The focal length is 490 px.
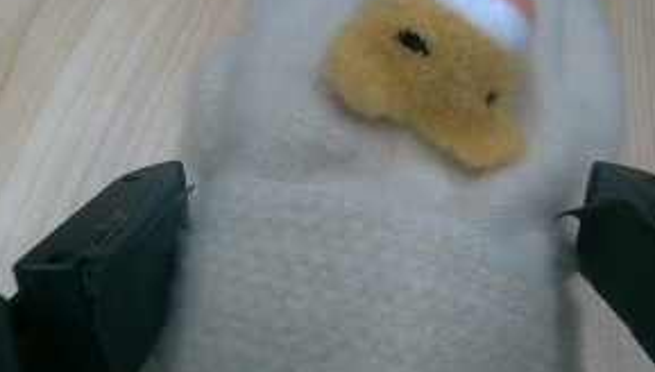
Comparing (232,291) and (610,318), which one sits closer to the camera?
(232,291)

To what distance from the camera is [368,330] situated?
67 mm

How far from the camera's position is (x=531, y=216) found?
8.7cm

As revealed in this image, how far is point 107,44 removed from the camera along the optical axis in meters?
0.14

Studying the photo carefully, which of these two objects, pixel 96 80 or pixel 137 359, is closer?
pixel 137 359

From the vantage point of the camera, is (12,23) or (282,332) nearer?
(282,332)

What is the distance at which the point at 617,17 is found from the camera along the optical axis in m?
0.16

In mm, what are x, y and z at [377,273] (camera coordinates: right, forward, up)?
(7, 70, -12)

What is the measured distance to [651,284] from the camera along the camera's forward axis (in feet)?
0.23

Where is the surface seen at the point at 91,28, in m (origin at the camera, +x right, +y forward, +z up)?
(-0.069, 0.148, 0.046)

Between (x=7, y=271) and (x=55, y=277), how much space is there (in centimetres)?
6.4

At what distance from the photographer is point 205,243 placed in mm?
82

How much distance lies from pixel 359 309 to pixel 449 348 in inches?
0.53

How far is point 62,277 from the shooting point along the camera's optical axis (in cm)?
6.2

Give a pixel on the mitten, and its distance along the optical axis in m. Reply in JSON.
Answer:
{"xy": [372, 302], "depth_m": 0.068}

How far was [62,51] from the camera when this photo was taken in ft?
0.47

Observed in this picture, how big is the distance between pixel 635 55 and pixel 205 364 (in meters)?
0.16
